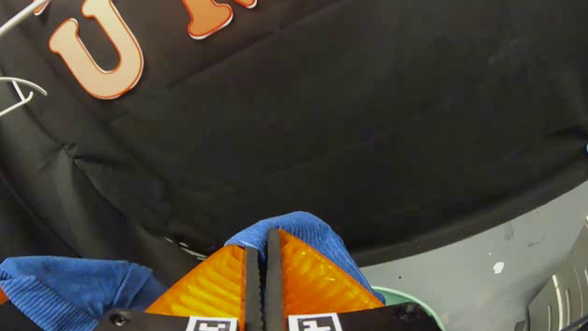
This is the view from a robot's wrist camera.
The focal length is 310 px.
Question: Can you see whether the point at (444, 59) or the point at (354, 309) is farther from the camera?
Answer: Of the pair the point at (444, 59) and the point at (354, 309), the one farther out is the point at (444, 59).

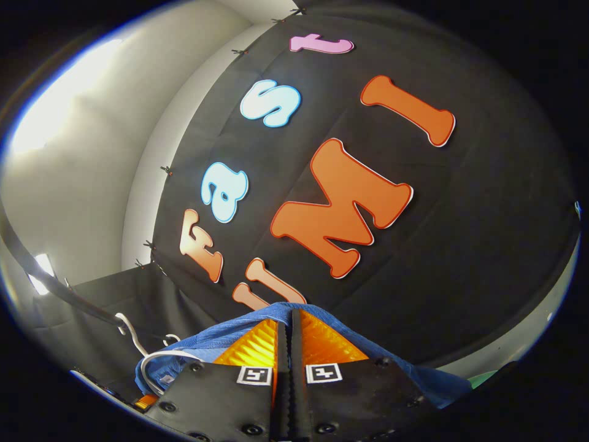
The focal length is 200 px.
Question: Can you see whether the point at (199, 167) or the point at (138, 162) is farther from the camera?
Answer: Of the pair the point at (199, 167) and the point at (138, 162), the one farther out is the point at (138, 162).

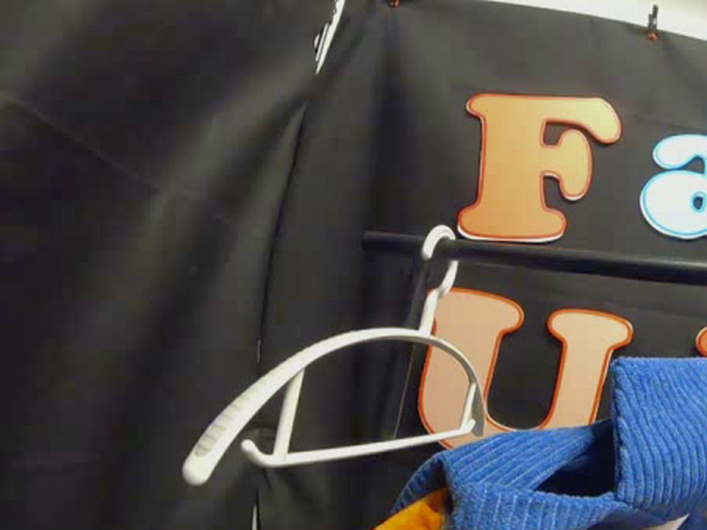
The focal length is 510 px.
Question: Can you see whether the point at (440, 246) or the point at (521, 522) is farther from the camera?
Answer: Of the pair the point at (440, 246) and the point at (521, 522), the one farther out is the point at (440, 246).

